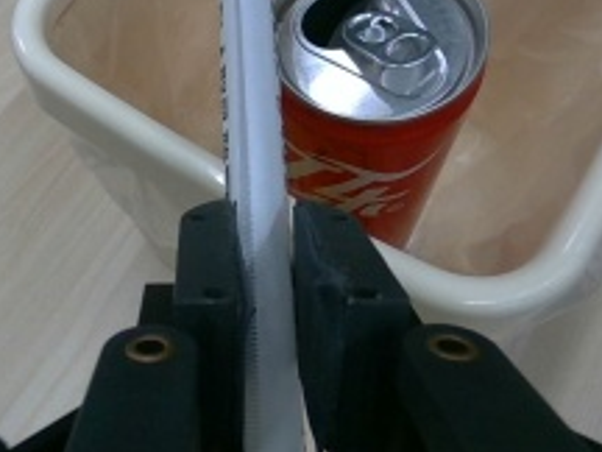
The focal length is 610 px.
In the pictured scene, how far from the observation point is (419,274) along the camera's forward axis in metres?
0.132

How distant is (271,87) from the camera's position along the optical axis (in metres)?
0.120

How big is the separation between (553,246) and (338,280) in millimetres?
74

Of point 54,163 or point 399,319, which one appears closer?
point 399,319

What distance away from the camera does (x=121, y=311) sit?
0.279 metres

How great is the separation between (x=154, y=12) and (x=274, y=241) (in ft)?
0.468

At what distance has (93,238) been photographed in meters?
0.293

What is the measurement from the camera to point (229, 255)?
8.8 centimetres

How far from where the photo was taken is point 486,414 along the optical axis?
2.50 inches

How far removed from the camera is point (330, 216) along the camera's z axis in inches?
4.09

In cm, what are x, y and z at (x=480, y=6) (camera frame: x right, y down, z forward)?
(4.3, -5.4, 15.3)

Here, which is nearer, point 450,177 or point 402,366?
point 402,366

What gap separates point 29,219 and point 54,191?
1.9 cm

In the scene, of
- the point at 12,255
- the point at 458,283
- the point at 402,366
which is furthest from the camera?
the point at 12,255

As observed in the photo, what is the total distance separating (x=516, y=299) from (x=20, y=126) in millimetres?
281

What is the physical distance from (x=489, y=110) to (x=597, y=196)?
16.1cm

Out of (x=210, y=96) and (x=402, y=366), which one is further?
(x=210, y=96)

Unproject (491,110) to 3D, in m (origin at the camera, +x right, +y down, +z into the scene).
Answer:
(0.087, -0.054, 0.295)

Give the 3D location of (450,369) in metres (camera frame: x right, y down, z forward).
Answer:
(0.016, 0.016, 0.070)

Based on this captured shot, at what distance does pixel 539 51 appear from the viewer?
25.5 cm

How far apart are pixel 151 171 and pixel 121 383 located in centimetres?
9.1

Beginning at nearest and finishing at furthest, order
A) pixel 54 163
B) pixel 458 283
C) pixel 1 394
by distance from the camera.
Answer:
pixel 458 283
pixel 1 394
pixel 54 163

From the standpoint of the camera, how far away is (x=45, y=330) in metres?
0.274
